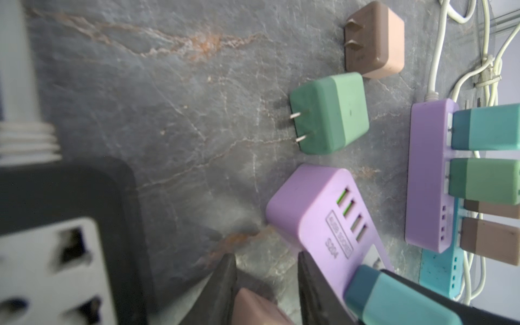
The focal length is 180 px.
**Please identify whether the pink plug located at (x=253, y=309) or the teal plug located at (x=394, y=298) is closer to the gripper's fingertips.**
the pink plug

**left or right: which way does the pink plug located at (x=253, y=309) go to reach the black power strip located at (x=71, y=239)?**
left

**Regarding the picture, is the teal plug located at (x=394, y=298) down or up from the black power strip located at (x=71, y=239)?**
down

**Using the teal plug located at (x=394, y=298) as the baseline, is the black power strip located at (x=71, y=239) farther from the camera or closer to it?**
closer

